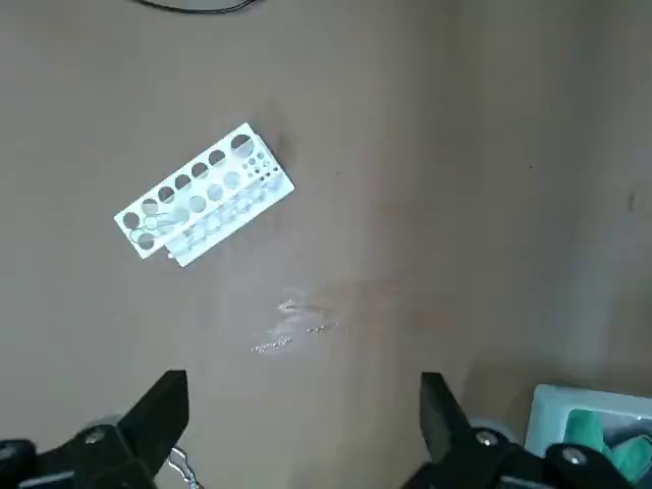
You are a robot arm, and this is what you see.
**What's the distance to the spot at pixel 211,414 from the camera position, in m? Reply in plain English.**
The spot at pixel 211,414 has a depth from the camera of 0.658 meters.

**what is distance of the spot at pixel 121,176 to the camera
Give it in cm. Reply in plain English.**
Looking through the camera, the spot at pixel 121,176 is about 61.2 centimeters away.

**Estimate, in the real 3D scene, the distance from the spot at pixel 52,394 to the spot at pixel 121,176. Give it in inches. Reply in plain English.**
distance from the spot at pixel 52,394 to the spot at pixel 121,176 is roughly 15.2 inches

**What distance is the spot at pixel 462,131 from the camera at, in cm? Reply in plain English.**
The distance between the lens and the spot at pixel 462,131 is 59.8 centimeters.

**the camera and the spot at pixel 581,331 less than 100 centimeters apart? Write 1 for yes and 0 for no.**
1

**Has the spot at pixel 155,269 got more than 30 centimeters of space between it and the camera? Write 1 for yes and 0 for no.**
1

